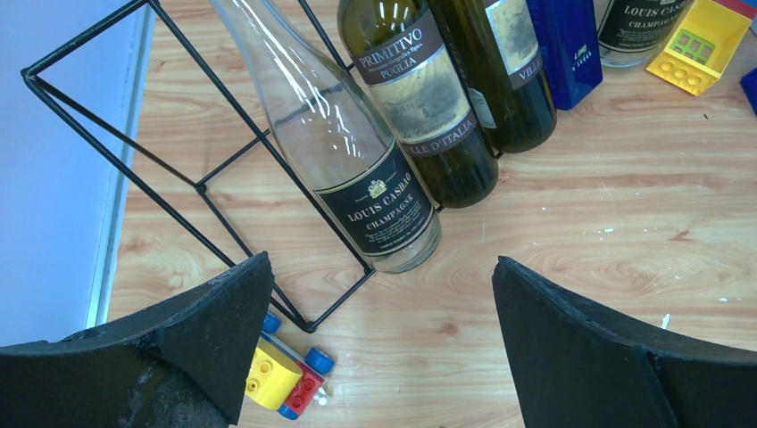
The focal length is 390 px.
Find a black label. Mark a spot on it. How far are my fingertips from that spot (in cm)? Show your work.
Where the fingertips would meet: at (381, 262), depth ≈ 14.9 cm
Black label: at (379, 205), depth ≈ 29.9 cm
Forward = object depth - fingertip depth = 29.9 - 14.9 = 15.0 cm
Right of the fingertips ≈ -0.3 cm
Down from the fingertips ≈ -2.7 cm
Straight-line distance = √(forward² + right² + down²) = √(15.0² + (-0.3)² + (-2.7)²) = 15.2 cm
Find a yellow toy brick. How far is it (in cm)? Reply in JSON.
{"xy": [274, 376], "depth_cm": 29.2}
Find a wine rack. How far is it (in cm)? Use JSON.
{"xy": [45, 91], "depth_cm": 23.3}
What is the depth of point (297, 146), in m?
0.276
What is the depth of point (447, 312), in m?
0.383
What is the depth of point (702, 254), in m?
0.393
